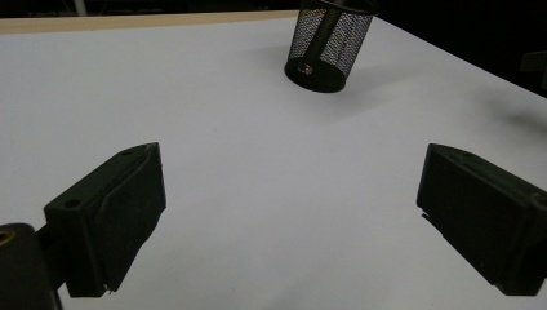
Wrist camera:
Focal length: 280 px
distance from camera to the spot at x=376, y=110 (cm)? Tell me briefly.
The spot at x=376, y=110 sits 34.1 centimetres from the camera.
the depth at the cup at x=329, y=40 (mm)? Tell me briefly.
The cup at x=329, y=40 is at a depth of 302 millimetres.
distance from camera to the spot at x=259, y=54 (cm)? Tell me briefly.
The distance between the lens and the spot at x=259, y=54 is 39.0 centimetres.
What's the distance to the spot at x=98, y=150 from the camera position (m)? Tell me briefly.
The depth of the spot at x=98, y=150 is 0.211 metres.
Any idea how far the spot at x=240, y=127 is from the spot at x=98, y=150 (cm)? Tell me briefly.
A string stretched from the spot at x=240, y=127 to the spot at x=98, y=150 would measure 11.8 centimetres.
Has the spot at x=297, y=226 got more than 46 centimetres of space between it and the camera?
no
